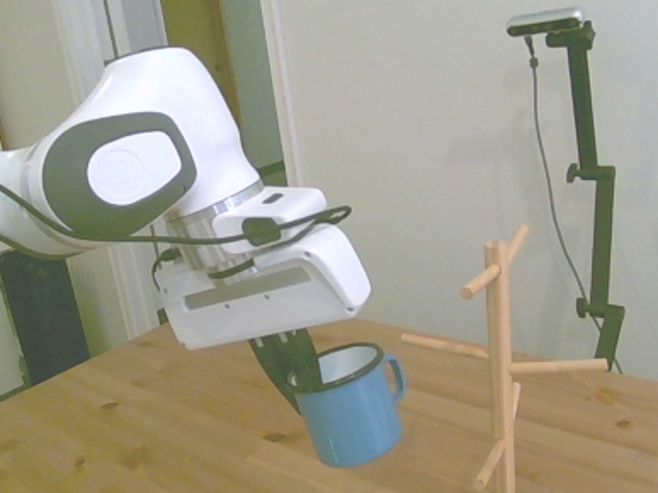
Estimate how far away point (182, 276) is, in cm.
59.5
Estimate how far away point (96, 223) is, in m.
0.46
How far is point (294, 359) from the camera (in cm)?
58.1
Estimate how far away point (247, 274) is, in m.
0.56
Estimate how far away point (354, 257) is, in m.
0.54
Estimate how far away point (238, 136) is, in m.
0.56
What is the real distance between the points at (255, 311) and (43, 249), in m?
0.18
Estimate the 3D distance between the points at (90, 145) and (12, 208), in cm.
10.9
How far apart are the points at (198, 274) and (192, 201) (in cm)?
8.6
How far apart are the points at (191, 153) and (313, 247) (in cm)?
11.6
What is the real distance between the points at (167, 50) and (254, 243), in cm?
16.5
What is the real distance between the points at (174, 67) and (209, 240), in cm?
13.8
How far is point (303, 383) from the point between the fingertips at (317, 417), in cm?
4.4
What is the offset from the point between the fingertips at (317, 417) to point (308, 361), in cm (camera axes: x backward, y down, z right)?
2.1, -5.6, -0.7
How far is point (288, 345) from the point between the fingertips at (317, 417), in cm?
8.1
